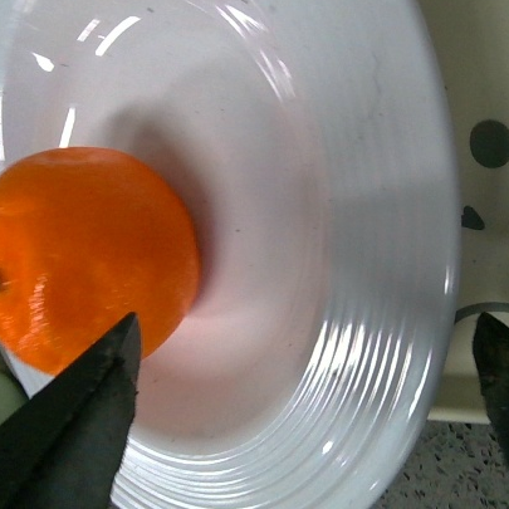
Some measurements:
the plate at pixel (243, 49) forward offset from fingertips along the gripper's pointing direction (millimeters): 73
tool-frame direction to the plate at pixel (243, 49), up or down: up
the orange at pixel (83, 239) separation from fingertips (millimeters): 67
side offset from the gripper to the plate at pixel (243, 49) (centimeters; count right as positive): -1.2
